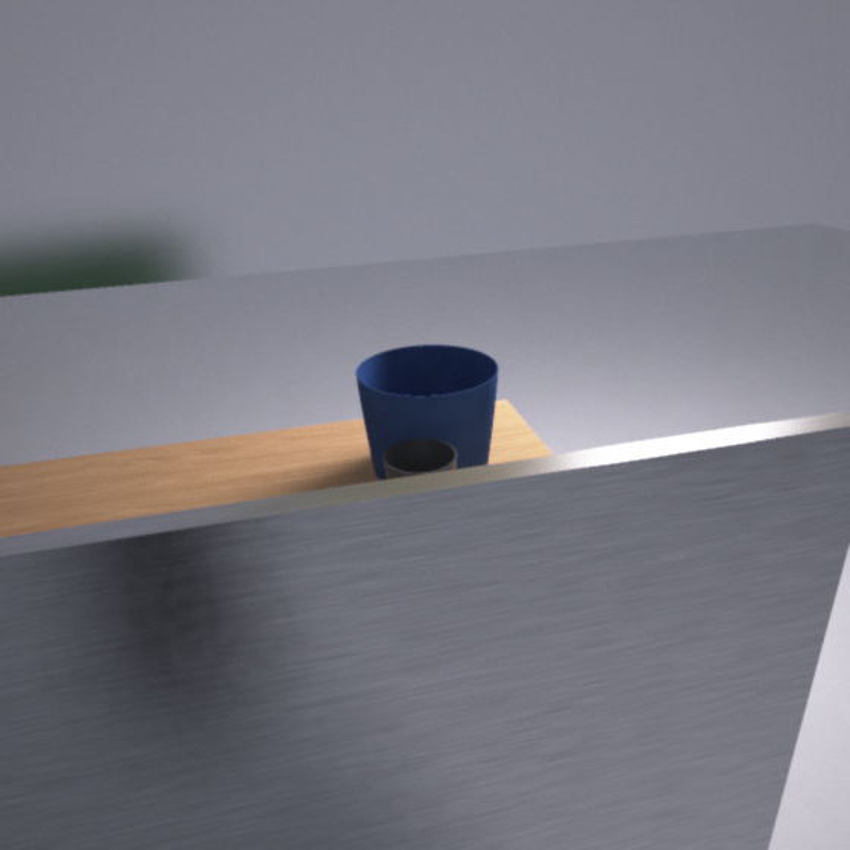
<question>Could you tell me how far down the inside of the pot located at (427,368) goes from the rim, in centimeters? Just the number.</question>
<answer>14.1</answer>
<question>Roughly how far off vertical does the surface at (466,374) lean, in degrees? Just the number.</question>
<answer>5</answer>
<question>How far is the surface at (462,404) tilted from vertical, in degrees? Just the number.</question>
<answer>4</answer>
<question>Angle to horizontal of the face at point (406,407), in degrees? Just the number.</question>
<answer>86</answer>
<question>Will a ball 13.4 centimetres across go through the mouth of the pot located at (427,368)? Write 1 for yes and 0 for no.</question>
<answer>1</answer>
